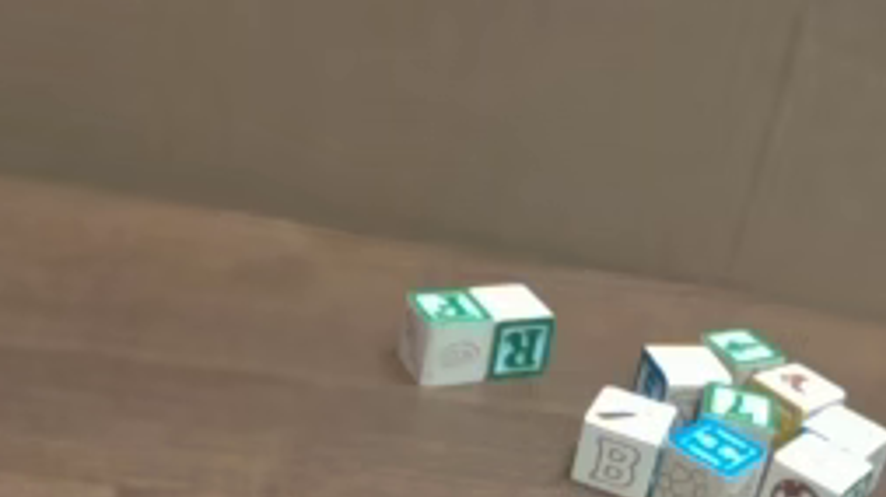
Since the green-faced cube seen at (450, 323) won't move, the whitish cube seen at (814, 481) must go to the left in the image to meet it.
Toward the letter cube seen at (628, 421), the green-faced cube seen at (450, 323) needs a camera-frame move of 7.3 cm right, 4.0 cm down and 4.0 cm back.
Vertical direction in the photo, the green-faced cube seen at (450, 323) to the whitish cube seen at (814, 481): down.
